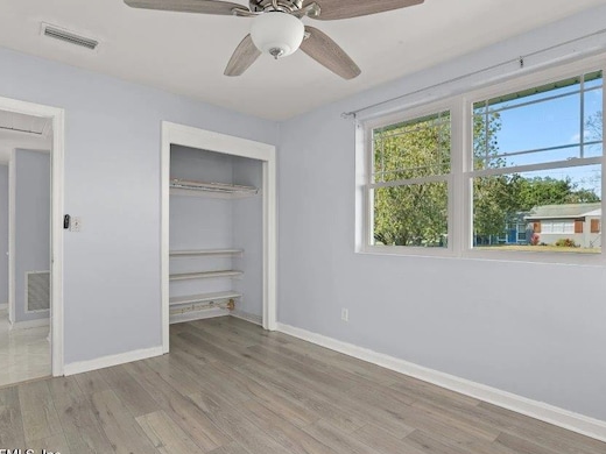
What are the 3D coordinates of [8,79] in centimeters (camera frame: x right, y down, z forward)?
(-224, -112, 287)

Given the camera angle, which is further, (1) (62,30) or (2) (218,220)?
(2) (218,220)

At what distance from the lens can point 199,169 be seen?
17.2 feet

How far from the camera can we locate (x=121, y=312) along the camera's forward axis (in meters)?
3.39

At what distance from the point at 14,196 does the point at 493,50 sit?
5355 mm

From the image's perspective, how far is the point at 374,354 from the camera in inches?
136

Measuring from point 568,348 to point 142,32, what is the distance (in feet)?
11.4

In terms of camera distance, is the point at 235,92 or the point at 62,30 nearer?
the point at 62,30

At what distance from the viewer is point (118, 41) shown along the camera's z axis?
8.93 feet

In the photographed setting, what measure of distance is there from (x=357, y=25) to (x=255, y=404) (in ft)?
8.77

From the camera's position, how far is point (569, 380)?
233 cm

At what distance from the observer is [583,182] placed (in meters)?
2.41

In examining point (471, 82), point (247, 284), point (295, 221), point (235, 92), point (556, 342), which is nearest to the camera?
point (556, 342)

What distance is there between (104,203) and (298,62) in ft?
6.72

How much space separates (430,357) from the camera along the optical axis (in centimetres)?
305

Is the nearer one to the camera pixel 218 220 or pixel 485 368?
pixel 485 368

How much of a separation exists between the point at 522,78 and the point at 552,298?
1.52 metres

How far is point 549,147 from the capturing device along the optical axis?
256 centimetres

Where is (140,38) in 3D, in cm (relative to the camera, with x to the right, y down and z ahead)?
(-116, -134, 269)

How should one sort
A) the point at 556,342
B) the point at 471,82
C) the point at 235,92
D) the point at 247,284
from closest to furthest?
the point at 556,342 < the point at 471,82 < the point at 235,92 < the point at 247,284

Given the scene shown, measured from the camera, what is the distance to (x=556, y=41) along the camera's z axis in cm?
243

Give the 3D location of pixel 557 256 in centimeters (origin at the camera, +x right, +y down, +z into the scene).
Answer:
(167, 20, 247)

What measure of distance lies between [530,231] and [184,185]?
3537 millimetres
